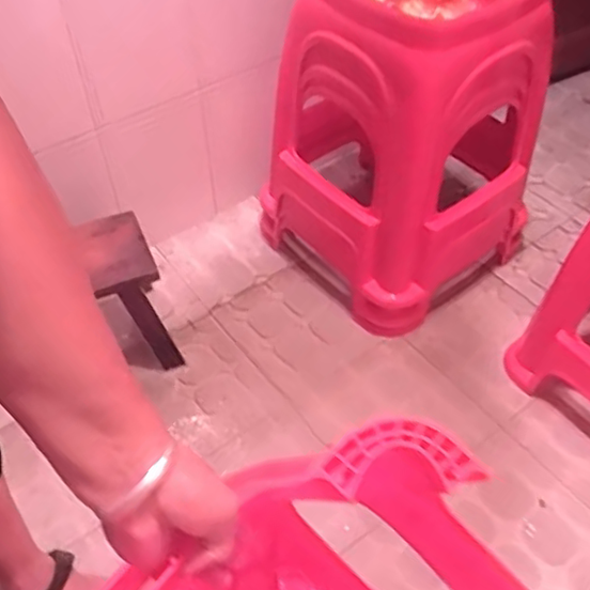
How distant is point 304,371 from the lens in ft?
3.73

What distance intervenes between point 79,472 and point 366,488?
0.807 ft

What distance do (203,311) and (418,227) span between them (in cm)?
42.7

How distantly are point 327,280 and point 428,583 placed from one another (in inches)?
22.42

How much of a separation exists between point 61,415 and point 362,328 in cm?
86.8

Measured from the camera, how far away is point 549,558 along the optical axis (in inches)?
36.66

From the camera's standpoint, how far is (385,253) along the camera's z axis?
109.0 cm

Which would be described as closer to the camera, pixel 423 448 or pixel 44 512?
pixel 423 448

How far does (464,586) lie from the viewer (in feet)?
1.78

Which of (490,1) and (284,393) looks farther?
(284,393)

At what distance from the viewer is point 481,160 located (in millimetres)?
1279

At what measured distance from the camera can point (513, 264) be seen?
127.9 cm

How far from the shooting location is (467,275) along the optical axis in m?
1.32

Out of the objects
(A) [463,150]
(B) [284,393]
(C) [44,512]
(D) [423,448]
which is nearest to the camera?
(D) [423,448]

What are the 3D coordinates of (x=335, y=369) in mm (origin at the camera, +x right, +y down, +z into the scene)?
(68, 125, 1129)

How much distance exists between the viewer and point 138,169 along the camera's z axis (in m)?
1.28

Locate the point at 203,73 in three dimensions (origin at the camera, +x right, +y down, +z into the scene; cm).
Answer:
(-15.8, -38.3, 115.6)

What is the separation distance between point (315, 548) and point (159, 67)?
846mm

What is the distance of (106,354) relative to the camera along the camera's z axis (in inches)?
14.71

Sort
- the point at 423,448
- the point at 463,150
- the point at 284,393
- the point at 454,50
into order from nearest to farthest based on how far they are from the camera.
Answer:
the point at 423,448
the point at 454,50
the point at 284,393
the point at 463,150

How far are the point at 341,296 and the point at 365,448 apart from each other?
0.87 meters

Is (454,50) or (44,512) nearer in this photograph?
(454,50)

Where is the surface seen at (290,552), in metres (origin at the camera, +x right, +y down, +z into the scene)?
(-0.006, 0.308, 0.800)
